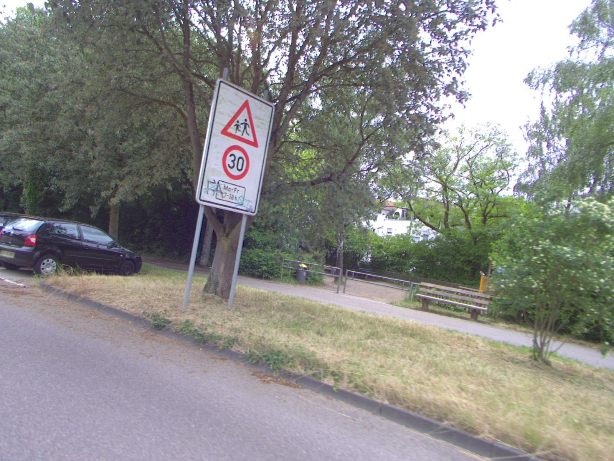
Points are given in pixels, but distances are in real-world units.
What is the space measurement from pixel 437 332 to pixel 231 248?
15.7 ft

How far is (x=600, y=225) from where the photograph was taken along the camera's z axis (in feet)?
19.8

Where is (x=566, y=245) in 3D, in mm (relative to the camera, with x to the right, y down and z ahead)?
(3891, 224, 5916)

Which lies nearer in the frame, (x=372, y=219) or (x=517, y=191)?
(x=372, y=219)

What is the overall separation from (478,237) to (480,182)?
4.64m

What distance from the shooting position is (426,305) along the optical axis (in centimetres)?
1296

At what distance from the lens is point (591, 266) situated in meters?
6.62

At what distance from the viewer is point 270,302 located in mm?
9008

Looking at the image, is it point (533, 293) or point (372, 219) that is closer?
point (533, 293)

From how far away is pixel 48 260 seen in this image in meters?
8.99

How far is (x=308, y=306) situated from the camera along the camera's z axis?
9.22 m

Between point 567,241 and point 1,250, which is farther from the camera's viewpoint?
point 1,250

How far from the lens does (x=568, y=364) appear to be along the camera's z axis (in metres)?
7.15

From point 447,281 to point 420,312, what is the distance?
18.6m

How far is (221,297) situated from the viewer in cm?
753

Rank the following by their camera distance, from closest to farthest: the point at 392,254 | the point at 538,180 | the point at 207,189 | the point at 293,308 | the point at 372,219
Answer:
the point at 207,189
the point at 293,308
the point at 372,219
the point at 538,180
the point at 392,254

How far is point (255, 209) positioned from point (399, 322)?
4.48 meters

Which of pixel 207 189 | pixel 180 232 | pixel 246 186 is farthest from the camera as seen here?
pixel 180 232

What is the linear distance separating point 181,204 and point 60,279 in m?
13.4

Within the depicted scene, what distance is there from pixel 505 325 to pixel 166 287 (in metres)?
10.1

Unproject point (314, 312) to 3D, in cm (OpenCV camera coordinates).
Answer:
(15, 172, 827)

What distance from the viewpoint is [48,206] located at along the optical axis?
2521 centimetres

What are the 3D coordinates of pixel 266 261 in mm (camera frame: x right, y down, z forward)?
(-1765, 1283, 16192)
